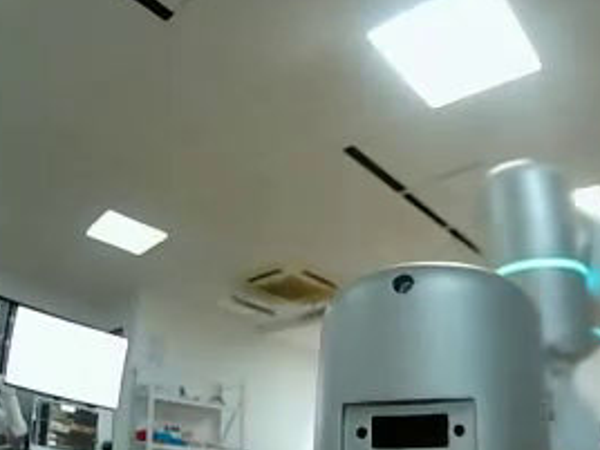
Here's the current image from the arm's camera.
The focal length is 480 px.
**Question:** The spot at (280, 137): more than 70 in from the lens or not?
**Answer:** yep

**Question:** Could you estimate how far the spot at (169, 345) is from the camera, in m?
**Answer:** 4.958 m

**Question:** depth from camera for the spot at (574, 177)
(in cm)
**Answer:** 269.5 cm

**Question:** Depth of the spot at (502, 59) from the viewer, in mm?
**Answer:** 1916 mm

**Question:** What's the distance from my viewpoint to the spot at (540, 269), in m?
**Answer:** 0.359 m

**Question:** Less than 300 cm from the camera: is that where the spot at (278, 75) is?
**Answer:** yep

